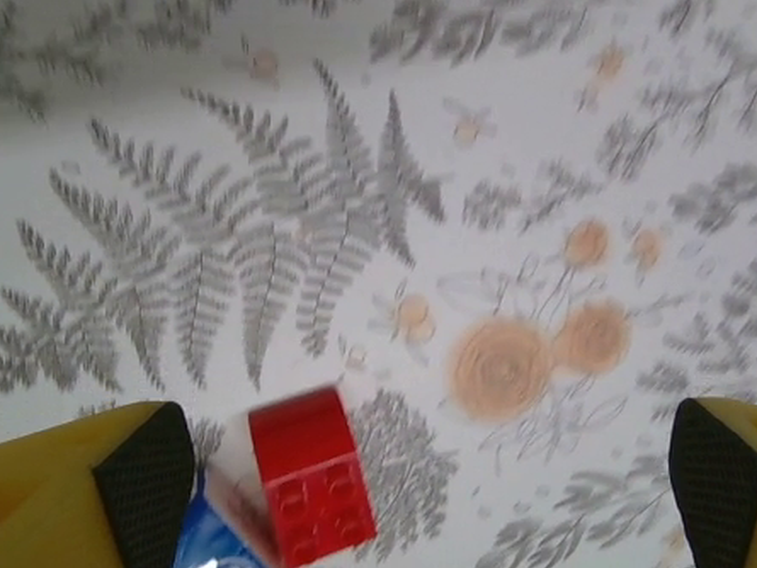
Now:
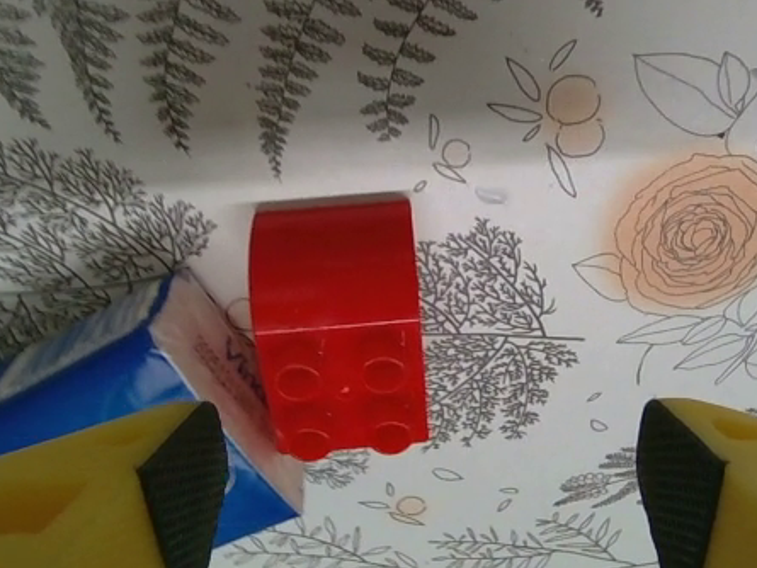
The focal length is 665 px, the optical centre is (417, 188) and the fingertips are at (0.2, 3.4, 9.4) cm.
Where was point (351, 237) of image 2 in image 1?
[308, 414]
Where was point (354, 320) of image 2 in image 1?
[319, 462]
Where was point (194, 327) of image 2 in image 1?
[224, 496]
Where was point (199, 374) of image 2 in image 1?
[234, 522]
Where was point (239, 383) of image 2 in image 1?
[253, 527]
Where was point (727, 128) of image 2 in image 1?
[496, 308]
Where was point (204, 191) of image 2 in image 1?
[216, 409]
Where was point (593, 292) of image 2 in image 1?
[454, 419]
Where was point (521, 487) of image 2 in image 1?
out of view
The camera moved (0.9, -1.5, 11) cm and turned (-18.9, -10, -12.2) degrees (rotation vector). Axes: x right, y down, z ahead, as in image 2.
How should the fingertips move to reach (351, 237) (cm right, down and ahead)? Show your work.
Same point in image 1: (308, 414)
Lens distortion: small
Corrected for the turn = (308, 414) rotated by (18.9, 10, 12.2) degrees = (408, 172)
Disparity in y = 172 - 237 = -65 px
Pixels from centre = 172 - 188 = -16 px
Depth = (focal length * move down - pixels from centre * move ahead) / disparity = (665 * (-1.5) - (-16) * 11) / (-65) = (-997.5 - (-176)) / (-65) = -821.5 / (-65) = 12.6 cm
Right of the camera = (x - centre x) * depth / focal length = (351 - 417) * 12.6 / 665 = -1.3 cm
Down from the camera = (y - centre y) * depth / focal length = (237 - 188) * 12.6 / 665 = 0.9 cm
From the fingertips = (right, down, depth) - fingertips = (-1.3, 0.9, 12.6) - (0.2, 3.4, 9.4) = (-1.5, -2.5, 3.2) cm
Between the fingers? no
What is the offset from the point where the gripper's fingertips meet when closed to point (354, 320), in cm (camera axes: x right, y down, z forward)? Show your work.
Same point in image 1: (319, 462)
Lens distortion: small
Corrected for the turn = (319, 462) rotated by (18.9, 10, 12.2) degrees = (410, 215)
Disparity in y = 215 - 320 = -105 px
Pixels from centre = 215 - 188 = 27 px
Depth = (focal length * move down - pixels from centre * move ahead) / disparity = (665 * (-1.5) - 27 * 11) / (-105) = (-997.5 - 297) / (-105) = -1294.5 / (-105) = 12.3 cm
Right of the camera = (x - centre x) * depth / focal length = (354 - 417) * 12.3 / 665 = -1.2 cm
Down from the camera = (y - centre y) * depth / focal length = (320 - 188) * 12.3 / 665 = 2.4 cm
From the fingertips = (right, down, depth) - fingertips = (-1.2, 2.4, 12.3) - (0.2, 3.4, 9.4) = (-1.4, -1.0, 2.9) cm
Between the fingers? no
